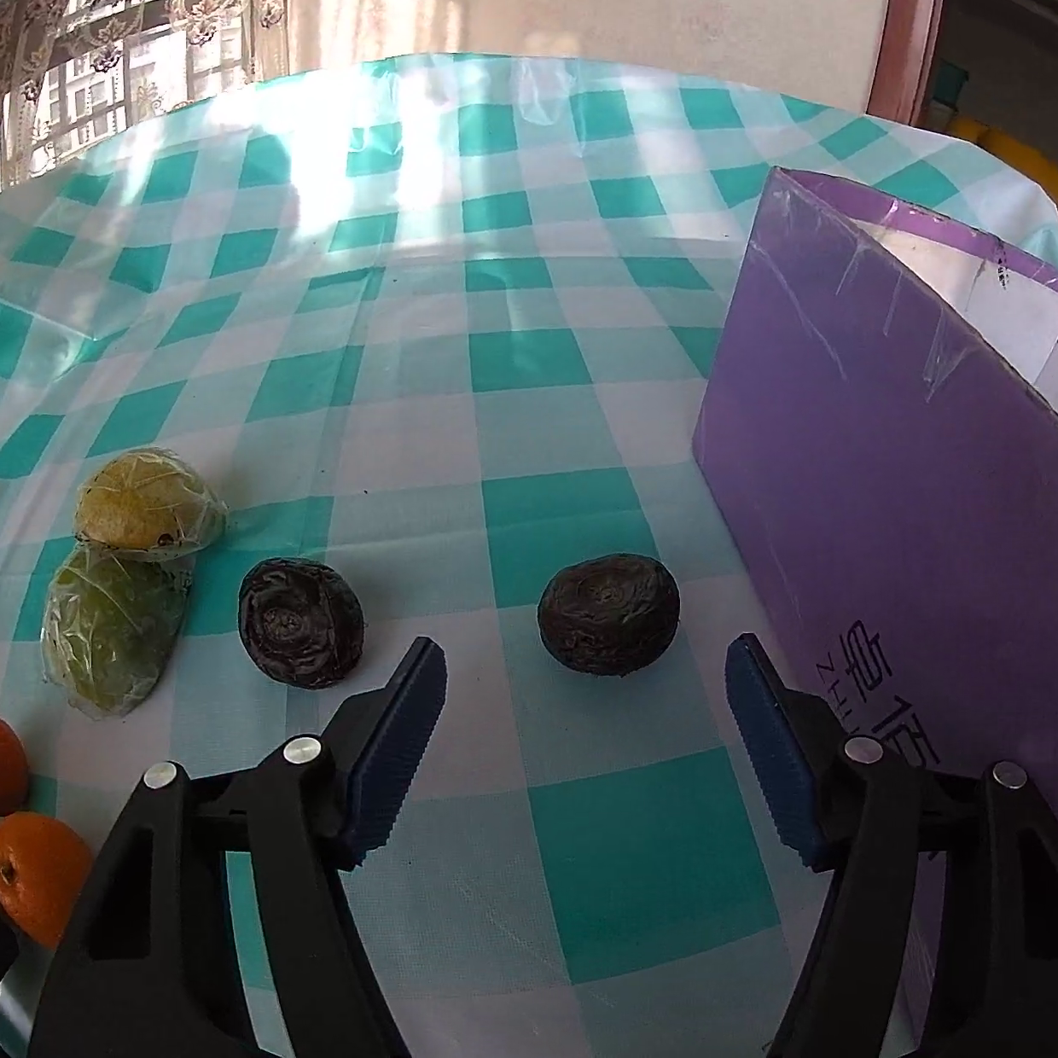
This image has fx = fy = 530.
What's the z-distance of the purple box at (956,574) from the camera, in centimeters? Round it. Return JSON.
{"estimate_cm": 8}

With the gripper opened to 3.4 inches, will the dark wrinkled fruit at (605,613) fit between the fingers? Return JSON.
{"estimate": true}

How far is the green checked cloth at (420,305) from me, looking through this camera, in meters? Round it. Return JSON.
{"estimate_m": 0.29}

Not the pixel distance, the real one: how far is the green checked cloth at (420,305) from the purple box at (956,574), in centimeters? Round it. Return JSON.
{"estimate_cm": 30}

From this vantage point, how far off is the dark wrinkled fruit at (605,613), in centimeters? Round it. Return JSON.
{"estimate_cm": 13}

